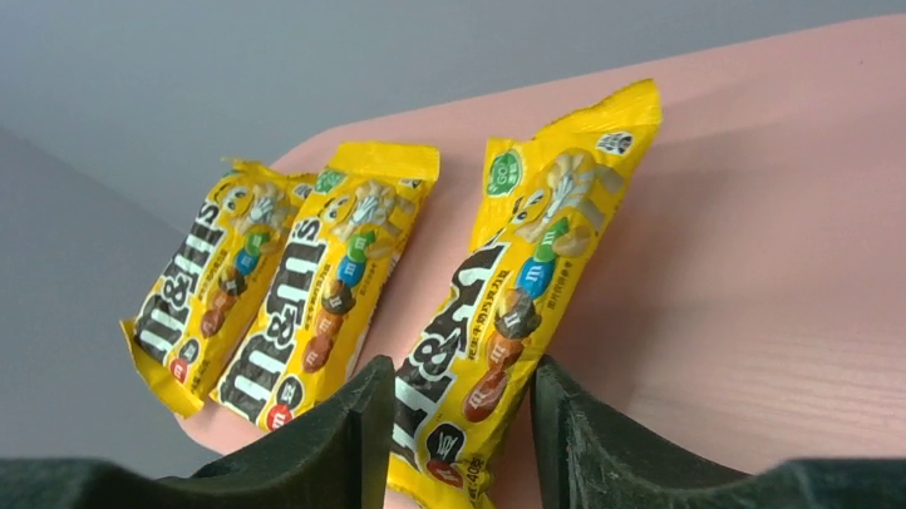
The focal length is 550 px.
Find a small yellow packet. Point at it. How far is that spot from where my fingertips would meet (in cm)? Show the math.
Where the fingertips would meet: at (462, 365), depth ≈ 15.0 cm
Small yellow packet: at (186, 329), depth ≈ 25.1 cm
Forward = object depth − fingertip depth = 25.1 − 15.0 = 10.1 cm
Right of the fingertips ≈ -12.9 cm
Down from the fingertips ≈ -0.6 cm
Straight-line distance = √(forward² + right² + down²) = √(10.1² + (-12.9)² + (-0.6)²) = 16.4 cm
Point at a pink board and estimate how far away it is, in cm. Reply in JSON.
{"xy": [777, 322], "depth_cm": 13.4}
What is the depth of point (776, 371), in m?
0.130
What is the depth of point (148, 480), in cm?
4.2
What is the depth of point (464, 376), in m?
0.138
